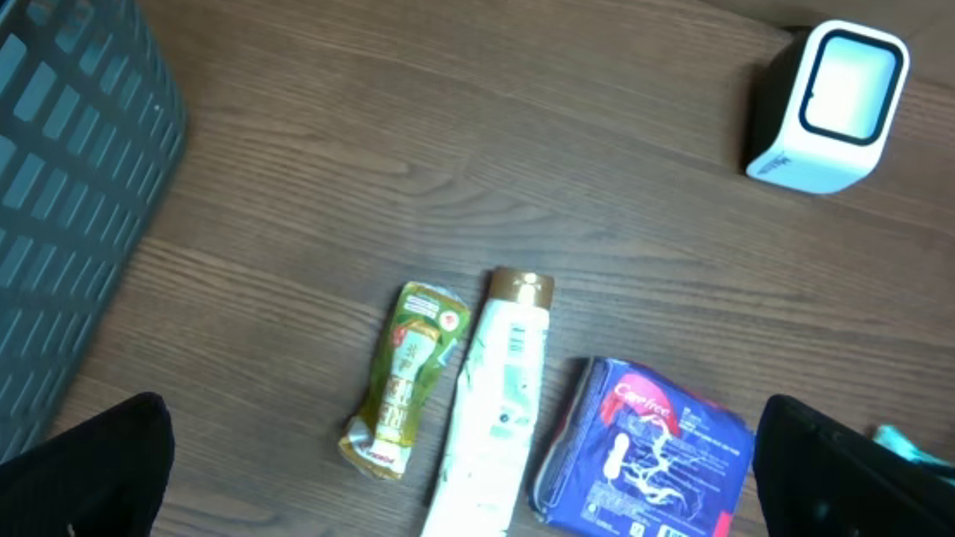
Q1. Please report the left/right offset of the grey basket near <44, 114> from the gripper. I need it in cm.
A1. left 18.8 cm

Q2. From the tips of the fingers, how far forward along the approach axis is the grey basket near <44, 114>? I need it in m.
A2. about 0.180 m

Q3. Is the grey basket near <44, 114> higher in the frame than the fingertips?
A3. yes

